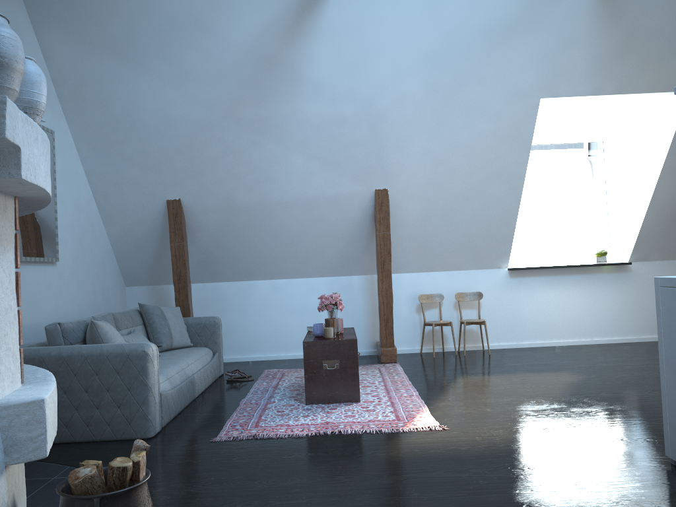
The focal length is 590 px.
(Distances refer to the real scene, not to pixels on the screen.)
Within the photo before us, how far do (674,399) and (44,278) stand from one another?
4.75 m

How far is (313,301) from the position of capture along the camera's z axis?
6.99m

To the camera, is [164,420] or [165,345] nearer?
[164,420]

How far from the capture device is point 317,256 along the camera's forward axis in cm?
679

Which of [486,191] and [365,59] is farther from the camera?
[486,191]

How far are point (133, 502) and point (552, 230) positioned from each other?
73.8 feet

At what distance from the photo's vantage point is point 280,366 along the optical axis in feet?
21.2

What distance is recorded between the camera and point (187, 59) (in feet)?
17.4

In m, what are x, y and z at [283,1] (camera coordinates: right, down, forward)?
(-0.47, -2.15, 5.01)

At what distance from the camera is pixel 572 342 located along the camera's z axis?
6.96 meters

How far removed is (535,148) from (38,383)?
12200mm

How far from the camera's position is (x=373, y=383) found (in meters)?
5.25

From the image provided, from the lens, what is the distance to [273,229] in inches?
257

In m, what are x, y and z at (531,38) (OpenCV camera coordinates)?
(1.74, -1.94, 5.27)

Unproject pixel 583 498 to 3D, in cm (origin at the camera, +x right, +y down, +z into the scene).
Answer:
(106, 105, 252)

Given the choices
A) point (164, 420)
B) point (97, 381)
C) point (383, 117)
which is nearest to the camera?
point (97, 381)

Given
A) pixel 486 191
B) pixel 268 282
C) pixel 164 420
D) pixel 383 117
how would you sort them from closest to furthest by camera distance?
pixel 164 420 < pixel 383 117 < pixel 486 191 < pixel 268 282

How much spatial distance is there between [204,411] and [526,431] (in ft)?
7.74

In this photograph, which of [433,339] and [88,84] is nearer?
[88,84]

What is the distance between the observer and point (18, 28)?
15.9ft

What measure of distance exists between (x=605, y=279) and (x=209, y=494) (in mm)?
5739

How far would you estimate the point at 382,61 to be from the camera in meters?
5.36

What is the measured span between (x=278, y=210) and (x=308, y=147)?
33.2 inches
